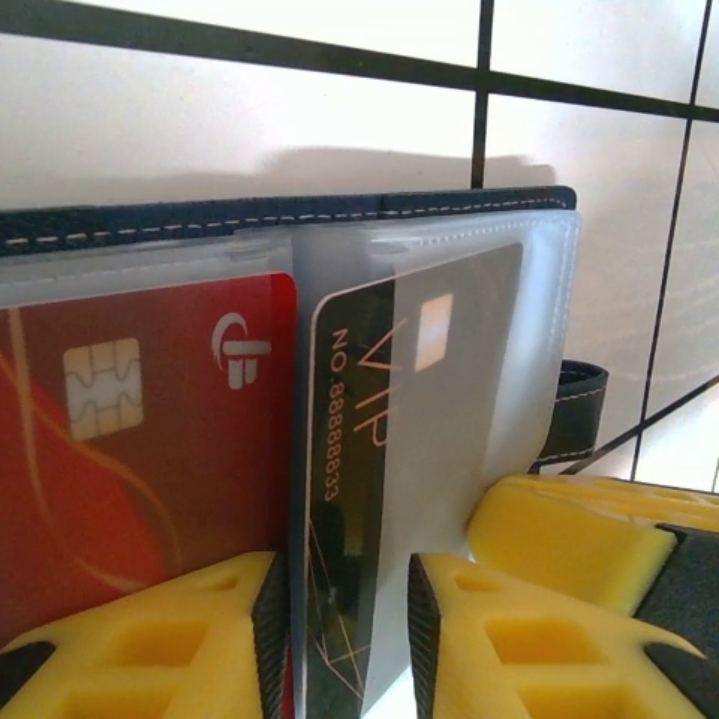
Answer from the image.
The side of the gripper that the red card at x=57, y=450 is on is the left.
Right now, the black card at x=379, y=435 is 2.5 cm from the gripper tips.
